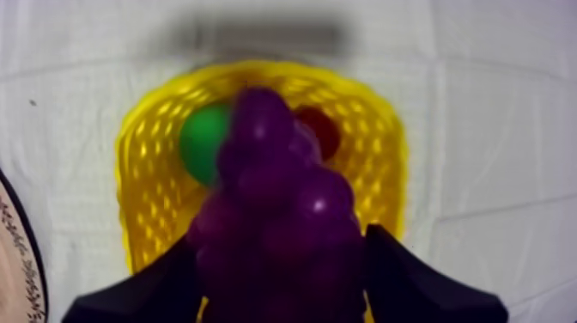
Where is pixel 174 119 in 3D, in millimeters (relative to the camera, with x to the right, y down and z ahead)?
(-83, -29, 214)

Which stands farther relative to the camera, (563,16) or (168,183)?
(563,16)

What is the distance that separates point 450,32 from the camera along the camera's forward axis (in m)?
0.309

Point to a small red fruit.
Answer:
(319,129)

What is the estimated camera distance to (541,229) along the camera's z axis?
0.372m

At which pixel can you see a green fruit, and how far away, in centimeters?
(203, 142), 22.4 centimeters

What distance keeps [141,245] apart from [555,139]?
488mm

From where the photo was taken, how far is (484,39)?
0.318 m

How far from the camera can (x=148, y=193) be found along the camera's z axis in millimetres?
208

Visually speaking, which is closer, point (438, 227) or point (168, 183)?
point (168, 183)

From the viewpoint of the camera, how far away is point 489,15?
31.6 centimetres

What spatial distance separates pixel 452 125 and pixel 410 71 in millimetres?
73

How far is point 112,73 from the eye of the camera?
261mm

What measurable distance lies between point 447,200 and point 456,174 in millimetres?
29

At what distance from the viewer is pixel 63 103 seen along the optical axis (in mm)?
255

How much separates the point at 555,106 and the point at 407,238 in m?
0.283

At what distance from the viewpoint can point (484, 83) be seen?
1.063ft

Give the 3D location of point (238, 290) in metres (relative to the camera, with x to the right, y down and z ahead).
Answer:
(-0.020, 0.042, 0.102)

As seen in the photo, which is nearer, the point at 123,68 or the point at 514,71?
the point at 123,68
